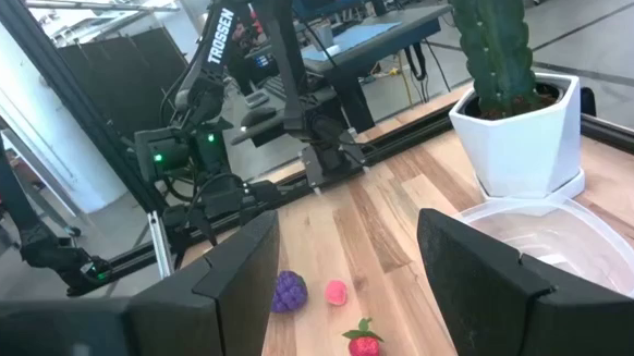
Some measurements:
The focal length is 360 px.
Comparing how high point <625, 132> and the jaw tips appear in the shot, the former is higher.
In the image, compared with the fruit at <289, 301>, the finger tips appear higher.
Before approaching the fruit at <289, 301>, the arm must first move 4.6 centimetres to the left and 27.2 centimetres down.
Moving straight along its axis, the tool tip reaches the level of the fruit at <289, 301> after 26.9 centimetres.
